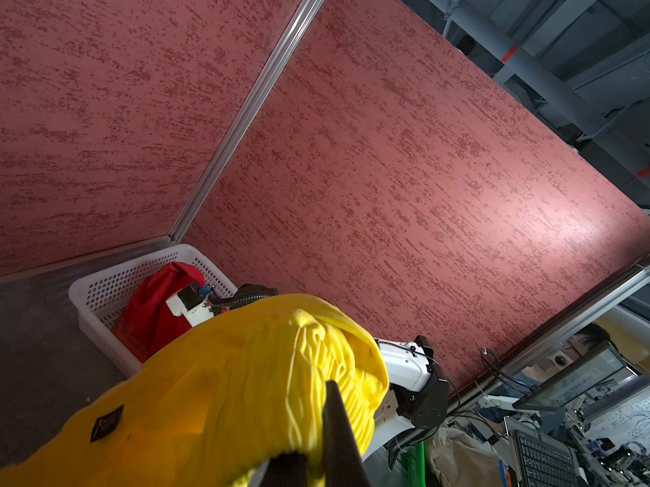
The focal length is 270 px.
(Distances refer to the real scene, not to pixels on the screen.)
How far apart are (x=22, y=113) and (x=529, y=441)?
118.5cm

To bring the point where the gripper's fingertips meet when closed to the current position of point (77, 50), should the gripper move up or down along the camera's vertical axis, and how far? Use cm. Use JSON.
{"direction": "up", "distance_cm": 31.3}

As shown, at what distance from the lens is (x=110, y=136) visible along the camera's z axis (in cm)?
51.7

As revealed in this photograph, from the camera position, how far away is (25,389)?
437mm

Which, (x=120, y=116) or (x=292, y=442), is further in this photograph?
(x=120, y=116)

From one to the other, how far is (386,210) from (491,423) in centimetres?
68.1

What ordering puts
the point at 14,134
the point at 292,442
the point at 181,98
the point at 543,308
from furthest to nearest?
the point at 543,308 → the point at 181,98 → the point at 14,134 → the point at 292,442

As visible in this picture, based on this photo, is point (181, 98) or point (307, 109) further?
point (307, 109)

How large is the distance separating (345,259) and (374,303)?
6.16 inches

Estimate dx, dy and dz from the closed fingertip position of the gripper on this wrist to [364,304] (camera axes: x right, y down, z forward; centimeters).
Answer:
(12.6, 12.8, 77.8)

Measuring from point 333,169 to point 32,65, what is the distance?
62.4 centimetres

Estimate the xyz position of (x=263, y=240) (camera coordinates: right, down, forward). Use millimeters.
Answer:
(-207, -9, 911)

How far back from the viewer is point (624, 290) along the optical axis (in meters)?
0.68

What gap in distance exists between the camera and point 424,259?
803mm

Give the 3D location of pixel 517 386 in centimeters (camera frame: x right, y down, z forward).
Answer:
(48.5, 33.8, 71.8)

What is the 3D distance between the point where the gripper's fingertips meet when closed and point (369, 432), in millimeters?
43

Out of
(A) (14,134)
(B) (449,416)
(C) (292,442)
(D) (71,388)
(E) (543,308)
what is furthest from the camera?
(B) (449,416)

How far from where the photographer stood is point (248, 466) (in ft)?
0.21

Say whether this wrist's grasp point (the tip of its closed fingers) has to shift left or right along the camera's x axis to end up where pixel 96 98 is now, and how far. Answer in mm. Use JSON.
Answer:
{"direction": "left", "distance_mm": 383}

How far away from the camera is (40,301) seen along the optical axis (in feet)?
1.76

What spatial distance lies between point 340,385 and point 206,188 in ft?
3.04

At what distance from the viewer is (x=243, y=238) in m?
0.93

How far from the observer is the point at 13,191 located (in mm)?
440

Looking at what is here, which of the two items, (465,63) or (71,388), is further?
(465,63)

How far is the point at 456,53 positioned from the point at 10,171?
92.7 cm

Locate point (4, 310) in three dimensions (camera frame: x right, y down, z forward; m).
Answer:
(-0.601, 0.117, 0.487)

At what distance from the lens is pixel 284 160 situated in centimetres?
84.2
